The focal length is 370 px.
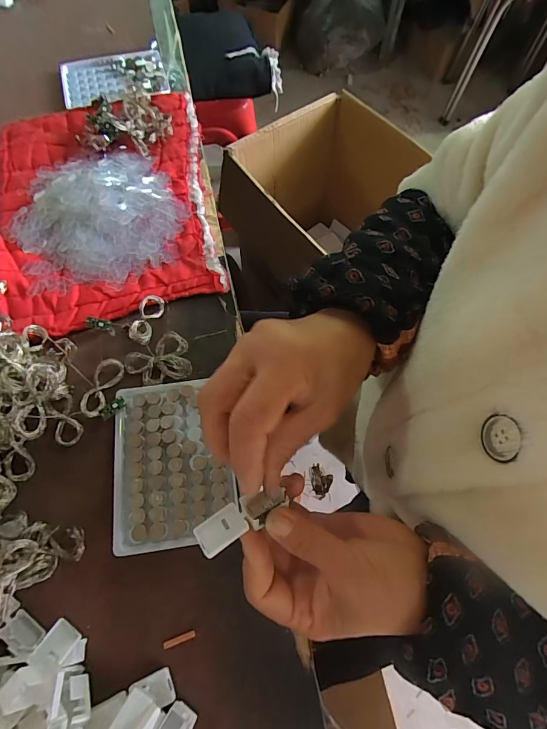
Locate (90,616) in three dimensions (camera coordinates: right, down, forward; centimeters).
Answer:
(-12.9, 17.7, 26.3)

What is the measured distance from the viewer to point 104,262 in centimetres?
37.1

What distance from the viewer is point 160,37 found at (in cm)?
53.3

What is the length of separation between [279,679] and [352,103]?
1.009 metres

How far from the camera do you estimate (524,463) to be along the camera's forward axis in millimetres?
181

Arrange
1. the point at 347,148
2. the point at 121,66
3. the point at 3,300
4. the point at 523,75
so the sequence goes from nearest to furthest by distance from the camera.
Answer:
1. the point at 3,300
2. the point at 121,66
3. the point at 347,148
4. the point at 523,75

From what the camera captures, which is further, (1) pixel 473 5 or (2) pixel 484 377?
(1) pixel 473 5

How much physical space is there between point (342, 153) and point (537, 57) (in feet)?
3.553

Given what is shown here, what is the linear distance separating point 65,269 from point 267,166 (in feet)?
2.099

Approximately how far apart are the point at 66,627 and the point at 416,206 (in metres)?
0.400

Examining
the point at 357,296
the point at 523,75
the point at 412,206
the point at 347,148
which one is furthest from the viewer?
the point at 523,75

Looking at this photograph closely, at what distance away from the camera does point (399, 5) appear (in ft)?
5.050

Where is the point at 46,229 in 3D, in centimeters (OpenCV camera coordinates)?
(-23.2, -13.8, 38.2)

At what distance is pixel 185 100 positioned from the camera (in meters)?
0.473

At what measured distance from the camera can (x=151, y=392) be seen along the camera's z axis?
0.325 metres

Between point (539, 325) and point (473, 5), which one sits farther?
point (473, 5)

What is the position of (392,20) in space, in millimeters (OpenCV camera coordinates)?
(504, -1461, 1588)

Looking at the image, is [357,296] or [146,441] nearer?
[357,296]

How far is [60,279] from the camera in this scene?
36.8 centimetres

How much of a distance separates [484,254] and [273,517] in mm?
193

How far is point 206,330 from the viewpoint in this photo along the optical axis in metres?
0.355

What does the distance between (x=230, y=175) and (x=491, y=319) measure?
2.258 ft

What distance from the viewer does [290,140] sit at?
83.7cm
